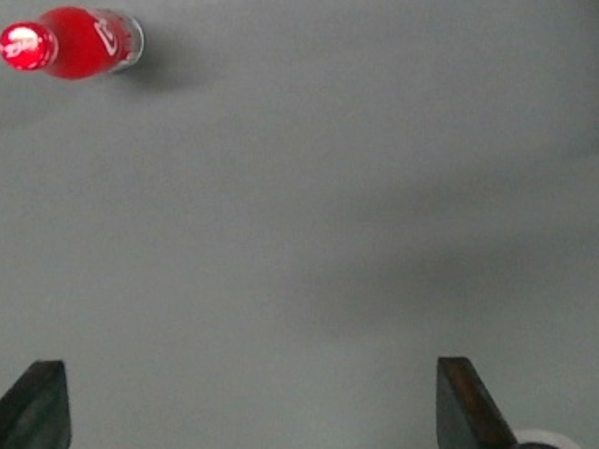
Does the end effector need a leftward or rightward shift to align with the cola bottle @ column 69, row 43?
left

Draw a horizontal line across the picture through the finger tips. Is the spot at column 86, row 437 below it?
yes

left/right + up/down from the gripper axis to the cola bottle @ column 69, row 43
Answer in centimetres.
left by 11.8, up by 8.3

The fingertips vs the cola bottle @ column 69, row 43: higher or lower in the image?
lower

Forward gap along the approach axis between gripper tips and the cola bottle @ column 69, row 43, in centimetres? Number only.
22.5

